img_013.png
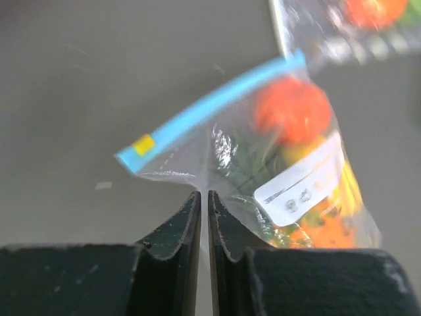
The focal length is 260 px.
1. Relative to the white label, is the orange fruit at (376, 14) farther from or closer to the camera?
Farther
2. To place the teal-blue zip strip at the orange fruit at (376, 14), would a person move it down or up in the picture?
Up
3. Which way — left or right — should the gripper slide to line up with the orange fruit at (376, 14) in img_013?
Right
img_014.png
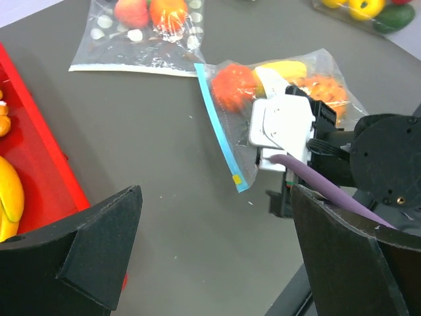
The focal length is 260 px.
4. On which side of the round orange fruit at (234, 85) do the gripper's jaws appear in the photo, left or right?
Left
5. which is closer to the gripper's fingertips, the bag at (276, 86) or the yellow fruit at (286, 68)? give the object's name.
The bag
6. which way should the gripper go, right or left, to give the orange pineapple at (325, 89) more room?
Left
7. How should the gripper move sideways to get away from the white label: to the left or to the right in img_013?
Left
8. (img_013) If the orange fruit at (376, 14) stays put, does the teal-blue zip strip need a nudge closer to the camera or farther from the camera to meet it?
Farther
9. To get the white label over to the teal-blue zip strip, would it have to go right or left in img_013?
Left
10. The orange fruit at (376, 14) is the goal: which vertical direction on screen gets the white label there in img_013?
Up
